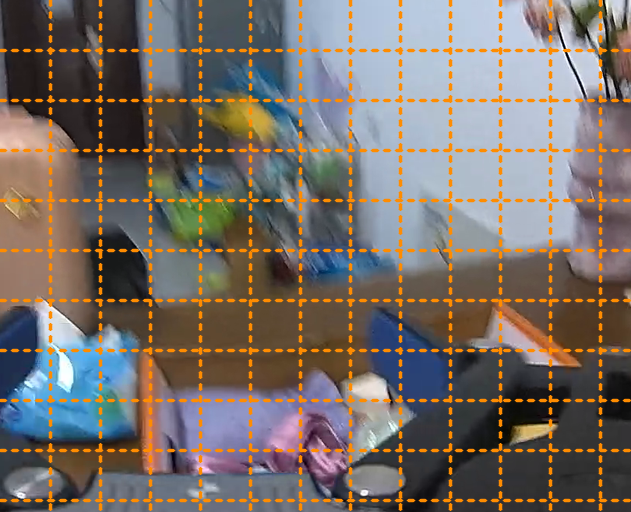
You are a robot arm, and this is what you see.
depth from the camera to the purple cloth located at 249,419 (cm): 44
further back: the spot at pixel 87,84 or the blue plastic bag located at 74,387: spot at pixel 87,84
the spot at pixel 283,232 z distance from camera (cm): 245
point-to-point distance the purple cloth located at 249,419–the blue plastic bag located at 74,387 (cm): 14
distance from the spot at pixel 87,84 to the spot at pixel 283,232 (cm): 282
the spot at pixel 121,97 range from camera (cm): 443
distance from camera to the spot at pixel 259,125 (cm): 263
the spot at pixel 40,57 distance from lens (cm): 410
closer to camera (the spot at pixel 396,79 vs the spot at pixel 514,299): spot at pixel 514,299
